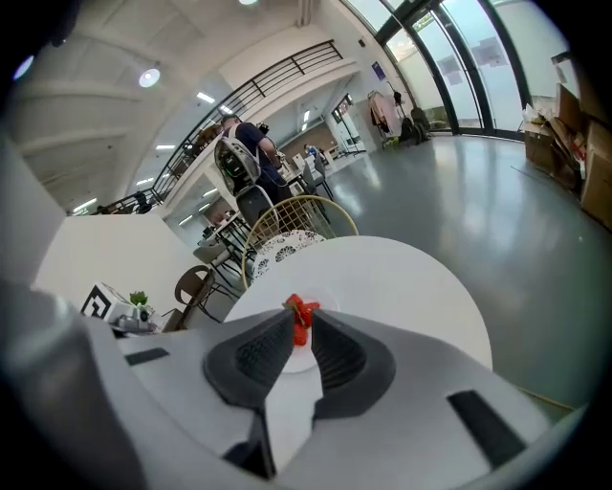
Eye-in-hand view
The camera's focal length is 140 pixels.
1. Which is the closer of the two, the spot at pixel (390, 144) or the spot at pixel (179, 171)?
spot at pixel (390, 144)
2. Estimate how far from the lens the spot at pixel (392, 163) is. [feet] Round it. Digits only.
8
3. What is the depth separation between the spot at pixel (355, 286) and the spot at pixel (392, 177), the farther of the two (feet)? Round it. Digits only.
6
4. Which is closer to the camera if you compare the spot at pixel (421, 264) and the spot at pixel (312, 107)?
spot at pixel (421, 264)
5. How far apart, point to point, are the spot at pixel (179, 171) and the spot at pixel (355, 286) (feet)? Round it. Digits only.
20
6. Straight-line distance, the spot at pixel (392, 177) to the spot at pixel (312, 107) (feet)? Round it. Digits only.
14
